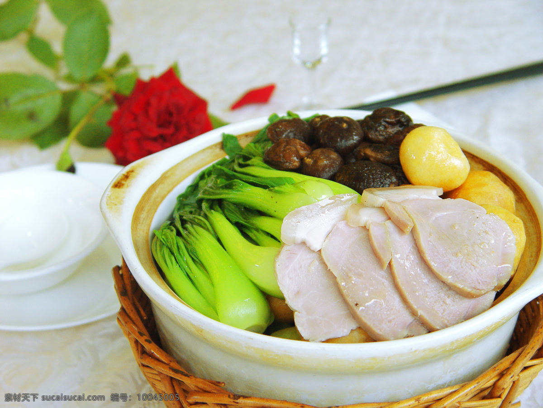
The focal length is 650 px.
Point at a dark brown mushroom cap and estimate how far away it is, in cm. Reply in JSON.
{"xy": [366, 176], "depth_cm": 36.2}
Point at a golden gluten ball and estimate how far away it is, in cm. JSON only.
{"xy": [433, 158], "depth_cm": 35.9}
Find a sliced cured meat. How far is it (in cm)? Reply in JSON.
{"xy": [367, 285], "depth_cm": 30.3}
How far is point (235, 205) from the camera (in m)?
0.38
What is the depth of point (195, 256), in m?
0.36
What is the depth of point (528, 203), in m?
0.36
